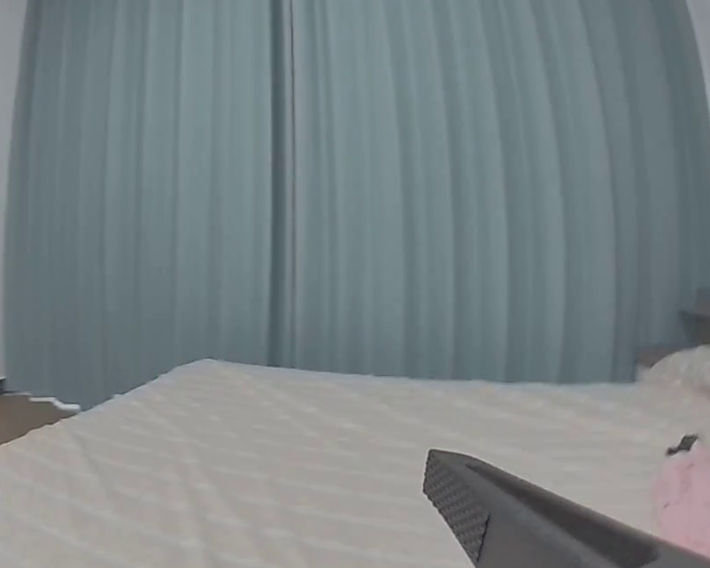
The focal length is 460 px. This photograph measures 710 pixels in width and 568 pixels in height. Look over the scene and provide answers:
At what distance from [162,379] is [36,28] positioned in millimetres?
2130

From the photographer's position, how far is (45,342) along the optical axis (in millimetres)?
1887

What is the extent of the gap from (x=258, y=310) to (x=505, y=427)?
1.042m

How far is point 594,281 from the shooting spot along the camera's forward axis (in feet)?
5.529

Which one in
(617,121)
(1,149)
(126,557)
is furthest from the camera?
(1,149)

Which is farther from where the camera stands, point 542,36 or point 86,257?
point 86,257

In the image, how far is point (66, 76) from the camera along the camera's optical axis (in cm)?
184.9

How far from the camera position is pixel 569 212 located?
66.39 inches

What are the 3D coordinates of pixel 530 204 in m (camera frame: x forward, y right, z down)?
(1.696, 0.649, -0.274)

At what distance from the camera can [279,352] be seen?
180.9 cm

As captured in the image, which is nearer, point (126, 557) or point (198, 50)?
point (126, 557)

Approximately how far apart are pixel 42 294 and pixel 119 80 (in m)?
1.125

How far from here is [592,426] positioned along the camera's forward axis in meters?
1.058

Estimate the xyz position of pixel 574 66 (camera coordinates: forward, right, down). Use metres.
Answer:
(1.665, 0.889, -0.793)

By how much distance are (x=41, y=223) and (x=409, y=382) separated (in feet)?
6.015

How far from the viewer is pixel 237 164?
1782 mm

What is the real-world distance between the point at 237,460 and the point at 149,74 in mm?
1769

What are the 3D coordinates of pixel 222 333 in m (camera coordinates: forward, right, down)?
(1.799, -0.521, 0.207)

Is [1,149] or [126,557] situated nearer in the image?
[126,557]

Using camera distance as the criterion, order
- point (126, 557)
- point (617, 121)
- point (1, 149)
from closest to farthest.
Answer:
point (126, 557) → point (617, 121) → point (1, 149)

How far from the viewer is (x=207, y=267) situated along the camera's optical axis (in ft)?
5.898

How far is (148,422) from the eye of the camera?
0.934m

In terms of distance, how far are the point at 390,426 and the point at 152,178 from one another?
144.1 cm
